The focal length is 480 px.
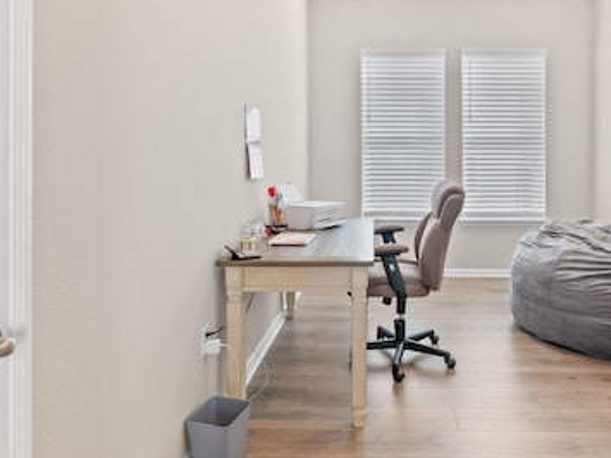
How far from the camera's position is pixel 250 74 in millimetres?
2698

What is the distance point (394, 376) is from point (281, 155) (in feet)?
5.86

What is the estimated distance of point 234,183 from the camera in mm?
2506

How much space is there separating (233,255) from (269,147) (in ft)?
4.08

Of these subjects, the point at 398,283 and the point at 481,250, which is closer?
the point at 398,283

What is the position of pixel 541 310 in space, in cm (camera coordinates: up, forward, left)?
(-54, 307, -157)

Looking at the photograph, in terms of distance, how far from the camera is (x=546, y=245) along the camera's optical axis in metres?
3.26

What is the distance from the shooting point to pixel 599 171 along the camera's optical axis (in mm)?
4407

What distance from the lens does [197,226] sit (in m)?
2.01

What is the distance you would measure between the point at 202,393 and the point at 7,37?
5.07 feet

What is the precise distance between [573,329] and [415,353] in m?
1.00

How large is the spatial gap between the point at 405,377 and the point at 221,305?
113 cm

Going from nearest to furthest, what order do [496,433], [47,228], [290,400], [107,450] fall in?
[47,228], [107,450], [496,433], [290,400]

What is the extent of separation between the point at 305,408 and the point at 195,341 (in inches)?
29.1

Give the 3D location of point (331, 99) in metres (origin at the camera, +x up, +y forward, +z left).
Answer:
(1.35, 4.88, -0.28)

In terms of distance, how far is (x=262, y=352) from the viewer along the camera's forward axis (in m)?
3.05

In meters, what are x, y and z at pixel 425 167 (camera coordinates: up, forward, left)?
(0.63, 4.79, -1.26)

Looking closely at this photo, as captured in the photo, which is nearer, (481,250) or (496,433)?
(496,433)

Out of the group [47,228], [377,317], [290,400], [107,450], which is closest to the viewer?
[47,228]

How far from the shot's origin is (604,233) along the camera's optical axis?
3.39m

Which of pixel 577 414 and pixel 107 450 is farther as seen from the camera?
pixel 577 414

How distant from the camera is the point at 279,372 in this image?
285 cm

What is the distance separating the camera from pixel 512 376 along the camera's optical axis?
2.67 m
